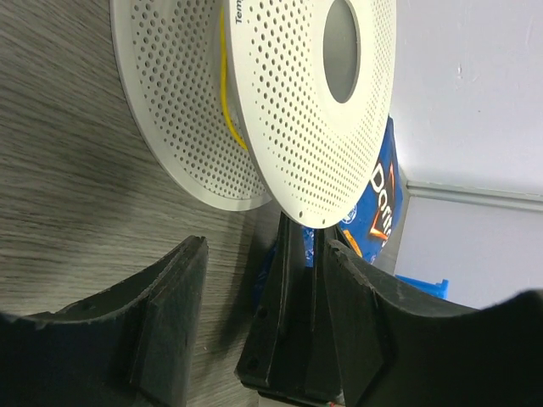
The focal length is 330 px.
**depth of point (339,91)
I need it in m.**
0.199 metres

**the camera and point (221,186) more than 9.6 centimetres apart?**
yes

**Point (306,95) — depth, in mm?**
154 millimetres

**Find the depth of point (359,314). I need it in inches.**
3.7 inches

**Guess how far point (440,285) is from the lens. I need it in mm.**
539 millimetres

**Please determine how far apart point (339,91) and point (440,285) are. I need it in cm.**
45.8 centimetres

